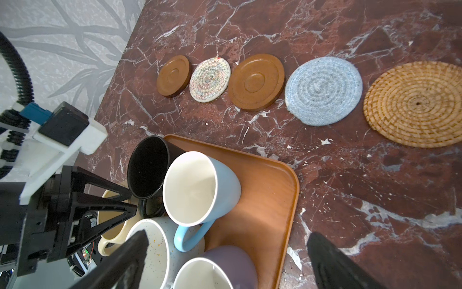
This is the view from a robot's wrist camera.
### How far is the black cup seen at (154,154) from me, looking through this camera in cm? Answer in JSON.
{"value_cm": 27.8}

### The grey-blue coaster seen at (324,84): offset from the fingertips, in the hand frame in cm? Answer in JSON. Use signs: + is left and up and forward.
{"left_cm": -15.9, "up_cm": 5.3, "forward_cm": 20.2}

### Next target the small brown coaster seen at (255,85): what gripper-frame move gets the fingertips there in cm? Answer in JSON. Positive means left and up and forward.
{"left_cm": -6.3, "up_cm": 4.3, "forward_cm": 26.1}

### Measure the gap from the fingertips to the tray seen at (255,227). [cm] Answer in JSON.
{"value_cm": 17.6}

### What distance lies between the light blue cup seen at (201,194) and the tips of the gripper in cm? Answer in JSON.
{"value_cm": 18.0}

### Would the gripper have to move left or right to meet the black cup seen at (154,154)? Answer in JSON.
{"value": "left"}

